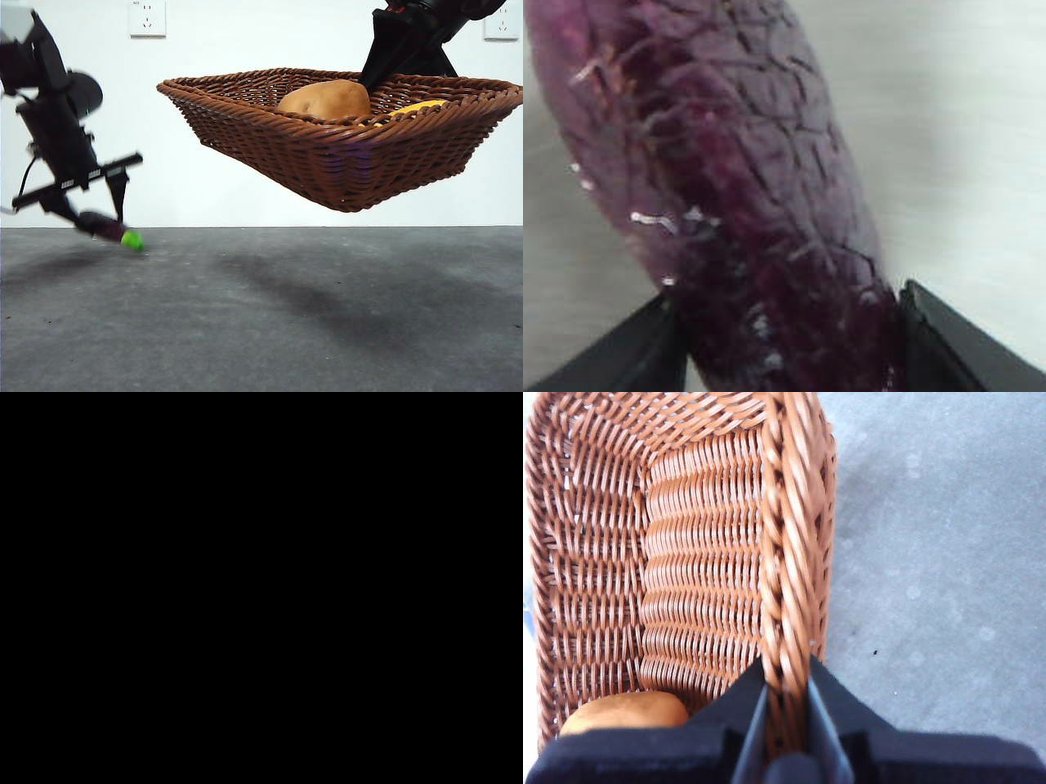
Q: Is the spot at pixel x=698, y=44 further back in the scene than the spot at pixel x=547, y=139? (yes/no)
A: No.
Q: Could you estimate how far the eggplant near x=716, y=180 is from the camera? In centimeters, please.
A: 9.9 cm.
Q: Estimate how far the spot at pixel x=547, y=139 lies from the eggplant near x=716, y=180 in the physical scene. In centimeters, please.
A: 7.3 cm.
